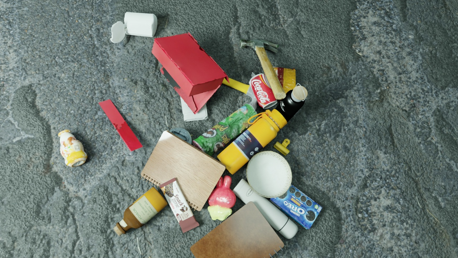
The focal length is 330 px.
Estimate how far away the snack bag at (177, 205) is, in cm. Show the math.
Edge pixels: (166, 181), (190, 229)
True size parallel to the image plane ≈ 15.8 cm
Size in pixels = sqrt((190 - 166)^2 + (229 - 181)^2) = 54 px
Depth = focal length * true size / size in pixels = 330 * 15.8 / 54 = 96.6 cm
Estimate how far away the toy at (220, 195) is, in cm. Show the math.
Edge pixels: (229, 176), (213, 220)
True size parallel to the image plane ≈ 14.0 cm
Size in pixels = sqrt((229 - 213)^2 + (220 - 176)^2) = 47 px
Depth = focal length * true size / size in pixels = 330 * 14.0 / 47 = 98.3 cm
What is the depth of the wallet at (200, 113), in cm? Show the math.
Edge pixels: (181, 109), (206, 109)
True size parallel to the image plane ≈ 8.4 cm
Size in pixels = 206 - 181 = 25 px
Depth = focal length * true size / size in pixels = 330 * 8.4 / 25 = 110.9 cm
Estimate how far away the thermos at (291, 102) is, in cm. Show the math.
Edge pixels: (305, 87), (281, 113)
True size parallel to the image plane ≈ 10.9 cm
Size in pixels = sqrt((305 - 281)^2 + (113 - 87)^2) = 35 px
Depth = focal length * true size / size in pixels = 330 * 10.9 / 35 = 102.8 cm
